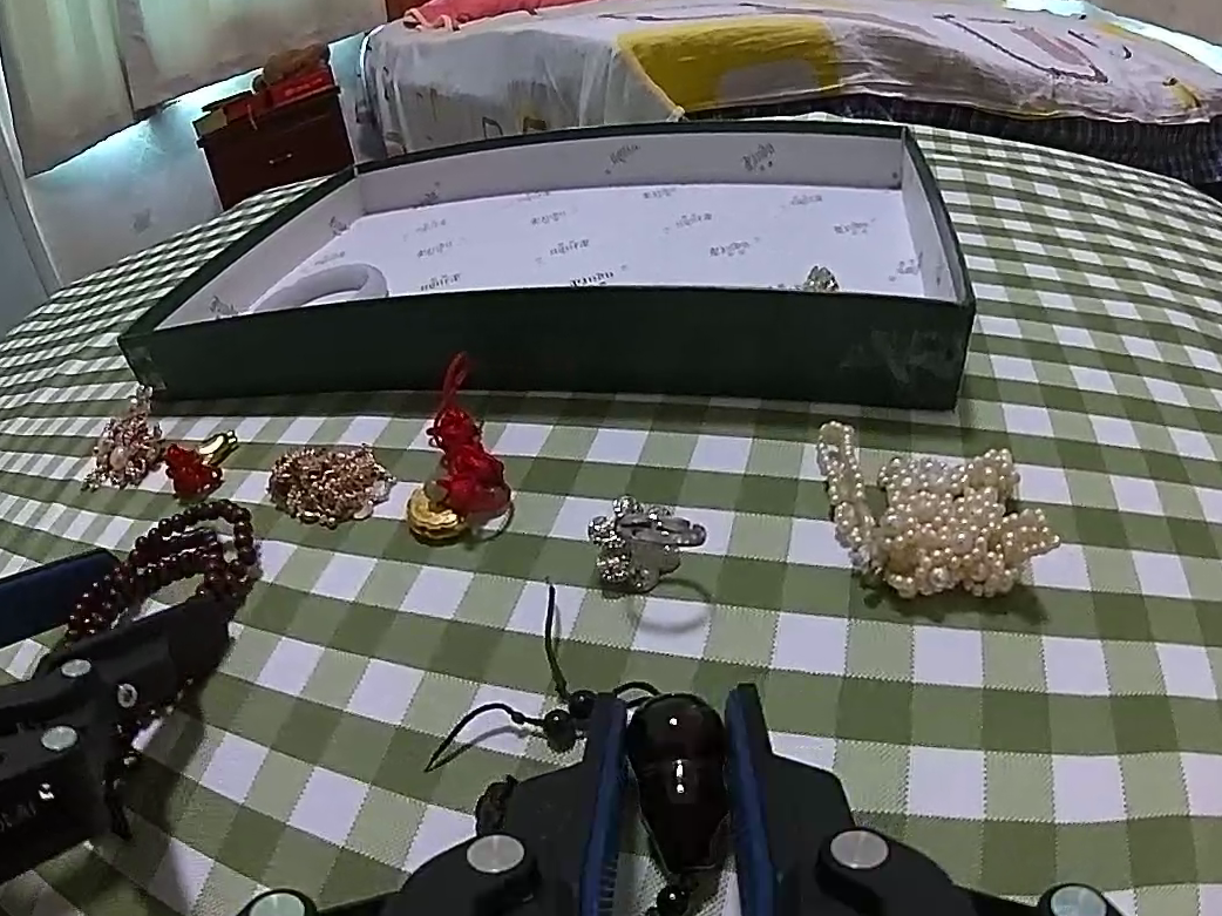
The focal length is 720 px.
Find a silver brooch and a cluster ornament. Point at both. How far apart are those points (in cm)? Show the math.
Silver brooch: pixel (643, 541), depth ≈ 16.1 cm
Cluster ornament: pixel (949, 530), depth ≈ 14.3 cm
Gap across the image ≈ 6.4 cm
Depth gap = 16.1 − 14.3 = 1.8 cm
Distance = √(gap across the image² + depth gap²) = √(6.4² + 1.8²) = 6.6 cm
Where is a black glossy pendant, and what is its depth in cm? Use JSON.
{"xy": [676, 737], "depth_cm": 11.4}
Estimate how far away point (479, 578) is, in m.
0.166
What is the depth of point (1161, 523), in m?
0.157
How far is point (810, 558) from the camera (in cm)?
16.1
